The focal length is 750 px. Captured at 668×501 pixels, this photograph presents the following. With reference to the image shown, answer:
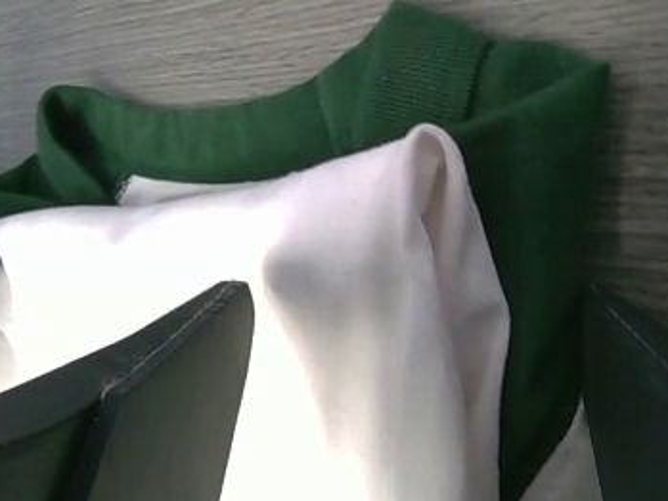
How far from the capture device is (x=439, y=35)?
0.16m

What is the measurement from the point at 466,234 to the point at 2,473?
8.8 cm

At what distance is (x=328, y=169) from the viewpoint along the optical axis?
0.502ft

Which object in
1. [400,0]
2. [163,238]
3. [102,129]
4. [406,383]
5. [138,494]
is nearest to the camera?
[138,494]

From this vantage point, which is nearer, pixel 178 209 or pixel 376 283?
pixel 376 283

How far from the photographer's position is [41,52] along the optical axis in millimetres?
318

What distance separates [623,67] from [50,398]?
11.3 centimetres

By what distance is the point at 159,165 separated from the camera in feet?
0.82

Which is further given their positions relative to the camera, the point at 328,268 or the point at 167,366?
the point at 328,268

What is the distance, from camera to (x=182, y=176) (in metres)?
0.24

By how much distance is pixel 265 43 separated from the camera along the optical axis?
8.46 inches

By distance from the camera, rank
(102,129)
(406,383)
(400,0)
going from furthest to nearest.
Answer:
(102,129)
(400,0)
(406,383)

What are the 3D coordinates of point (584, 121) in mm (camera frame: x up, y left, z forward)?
(24, -47, 134)

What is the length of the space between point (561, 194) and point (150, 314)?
11.9 cm

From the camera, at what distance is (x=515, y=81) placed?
5.88 inches

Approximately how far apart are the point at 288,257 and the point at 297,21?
0.268 ft

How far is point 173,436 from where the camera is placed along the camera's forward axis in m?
0.11

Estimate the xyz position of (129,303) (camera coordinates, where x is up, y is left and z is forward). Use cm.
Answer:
(-1.4, 5.6, 21.6)

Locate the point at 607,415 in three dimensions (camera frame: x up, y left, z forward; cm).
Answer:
(-2.8, -4.6, 12.2)

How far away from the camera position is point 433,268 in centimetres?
13.2

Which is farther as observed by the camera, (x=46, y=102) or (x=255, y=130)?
(x=46, y=102)

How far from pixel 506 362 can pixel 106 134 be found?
7.20 inches

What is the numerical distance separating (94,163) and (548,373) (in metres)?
0.19
